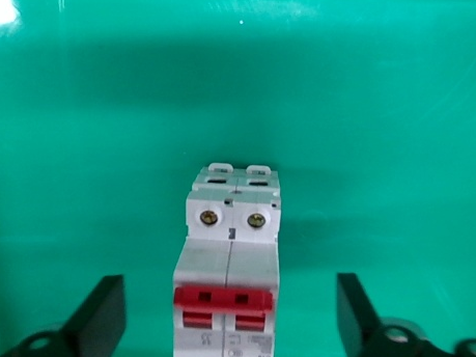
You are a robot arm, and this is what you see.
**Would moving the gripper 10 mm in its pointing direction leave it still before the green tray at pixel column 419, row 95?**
yes

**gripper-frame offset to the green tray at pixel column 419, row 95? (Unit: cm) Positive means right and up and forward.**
[8.3, 7.7, 2.0]

